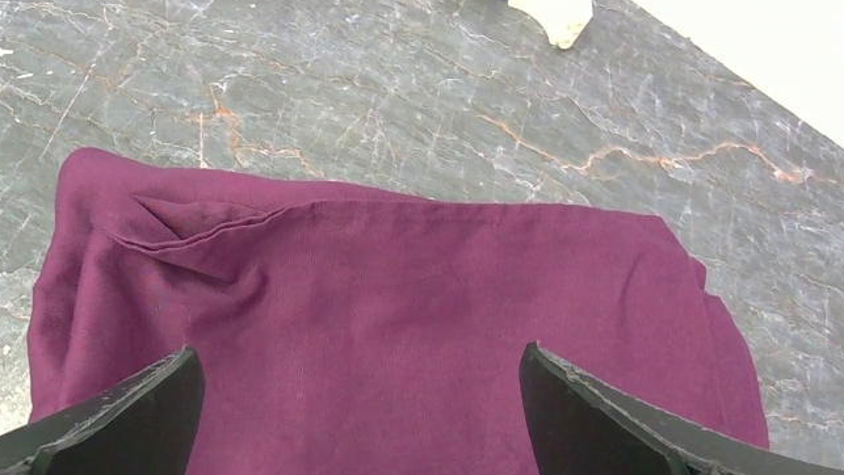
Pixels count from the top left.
Is the purple cloth at (358, 301) less than 18 cm from the gripper's fingertips? Answer yes or no.
yes
